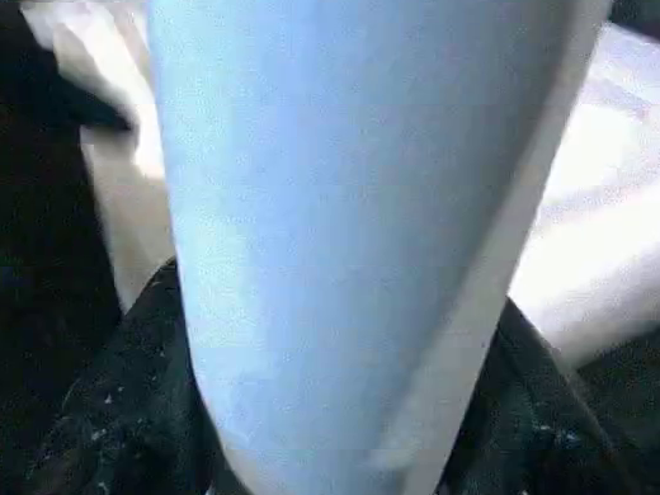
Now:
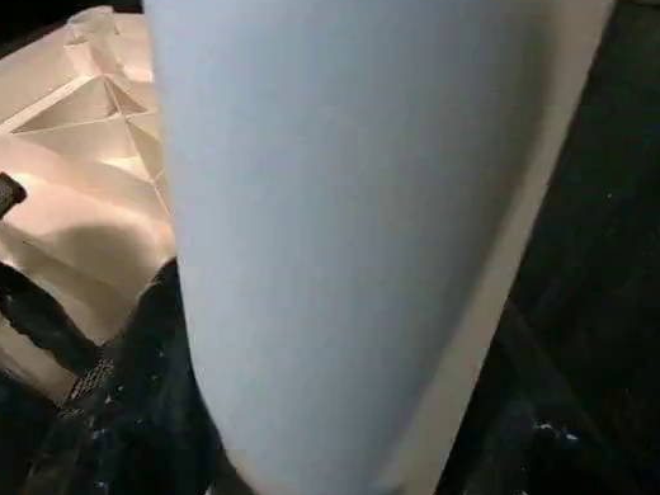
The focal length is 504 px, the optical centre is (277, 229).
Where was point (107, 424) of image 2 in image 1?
on the gripper
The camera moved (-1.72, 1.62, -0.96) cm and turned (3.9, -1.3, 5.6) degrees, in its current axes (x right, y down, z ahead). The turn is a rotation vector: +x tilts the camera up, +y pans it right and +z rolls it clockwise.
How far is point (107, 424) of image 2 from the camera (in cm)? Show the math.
Same point in image 1: it moves with the camera, so can't triangulate
Depth by eye ≈ 5.8 cm
